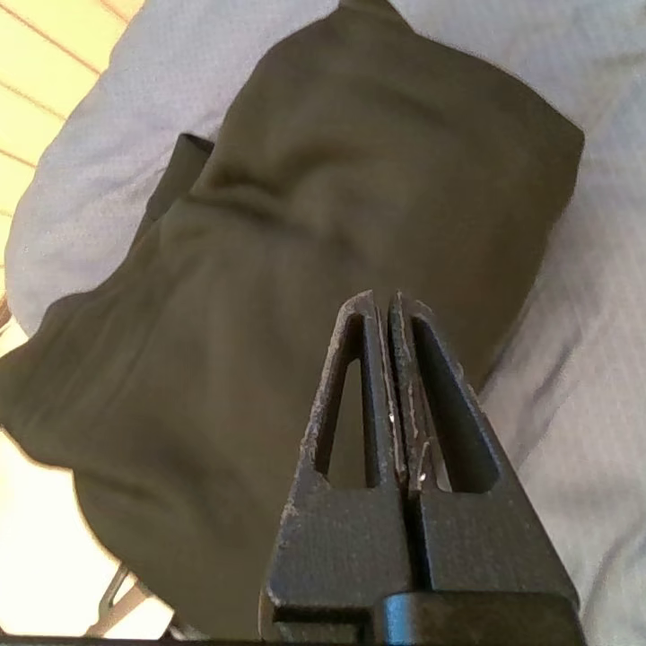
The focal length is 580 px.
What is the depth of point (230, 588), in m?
0.27
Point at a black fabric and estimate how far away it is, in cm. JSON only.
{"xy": [384, 185], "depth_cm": 26.6}
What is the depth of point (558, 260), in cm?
32.3
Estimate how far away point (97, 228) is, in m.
0.47
